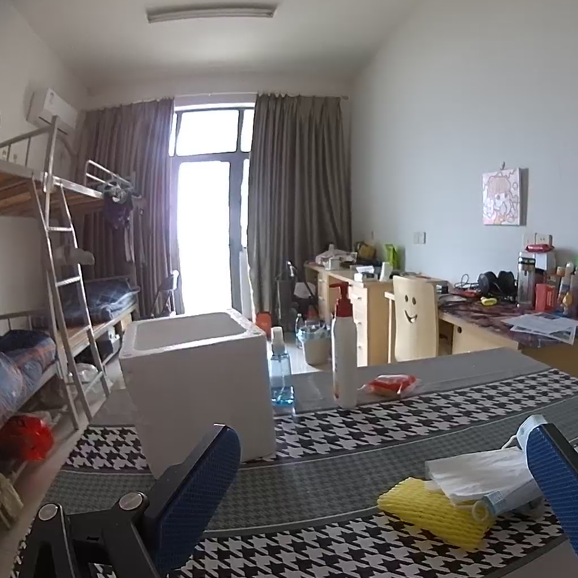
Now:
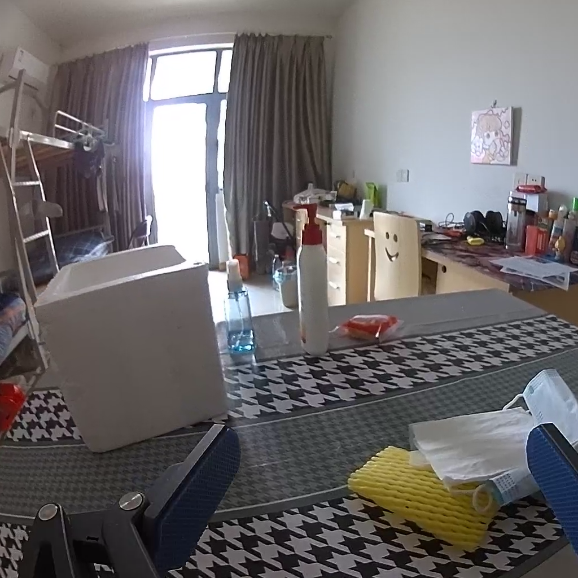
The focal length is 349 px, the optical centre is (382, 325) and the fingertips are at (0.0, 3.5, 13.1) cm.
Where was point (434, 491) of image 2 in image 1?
[443, 507]
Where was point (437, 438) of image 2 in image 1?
[446, 470]
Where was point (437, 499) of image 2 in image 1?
[445, 512]
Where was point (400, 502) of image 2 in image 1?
[416, 514]
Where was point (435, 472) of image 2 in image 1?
[444, 494]
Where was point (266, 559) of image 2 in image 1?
[312, 558]
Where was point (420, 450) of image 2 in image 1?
[433, 479]
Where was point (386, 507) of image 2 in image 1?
[406, 520]
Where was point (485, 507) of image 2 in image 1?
[482, 518]
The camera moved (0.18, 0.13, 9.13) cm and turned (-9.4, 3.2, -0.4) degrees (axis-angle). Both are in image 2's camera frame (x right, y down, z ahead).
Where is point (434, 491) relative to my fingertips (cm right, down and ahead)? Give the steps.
In image 1: (443, 507)
Lens distortion: too large to triangulate
Depth ≈ 23.1 cm
Right of the camera ≈ 3.8 cm
Down from the camera ≈ 12.1 cm
From the fingertips = (right, down, depth) − fingertips = (3.8, 12.1, 23.1) − (0.0, 3.5, 13.1) = (3.8, 8.6, 10.0) cm
If I closed now, would that point be between the fingertips? no
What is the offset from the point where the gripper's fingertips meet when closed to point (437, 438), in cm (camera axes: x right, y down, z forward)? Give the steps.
In image 1: (446, 470)
Lens distortion: too large to triangulate
Depth ≈ 29.2 cm
Right of the camera ≈ 4.8 cm
Down from the camera ≈ 9.9 cm
From the fingertips = (right, down, depth) − fingertips = (4.8, 9.9, 29.2) − (0.0, 3.5, 13.1) = (4.8, 6.4, 16.1) cm
If I closed now, would that point be between the fingertips? no
